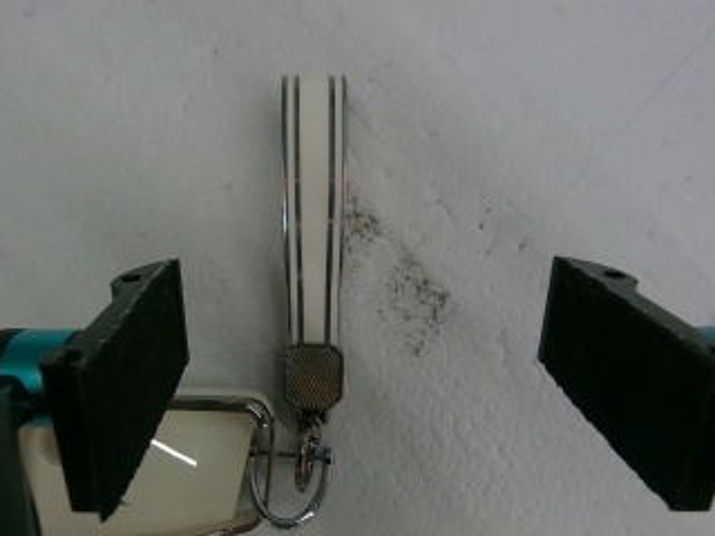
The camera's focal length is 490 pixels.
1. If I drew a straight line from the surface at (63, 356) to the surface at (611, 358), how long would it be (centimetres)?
Roughly 8.5 cm in a straight line.
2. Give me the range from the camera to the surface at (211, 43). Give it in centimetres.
The camera is 14.4 cm from the surface at (211, 43).
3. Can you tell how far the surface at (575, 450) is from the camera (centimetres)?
14.6 cm.
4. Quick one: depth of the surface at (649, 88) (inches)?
6.2 in, roughly.
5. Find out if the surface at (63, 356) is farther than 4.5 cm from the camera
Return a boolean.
True
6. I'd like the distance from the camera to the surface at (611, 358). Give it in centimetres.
Maybe 8.6 cm.
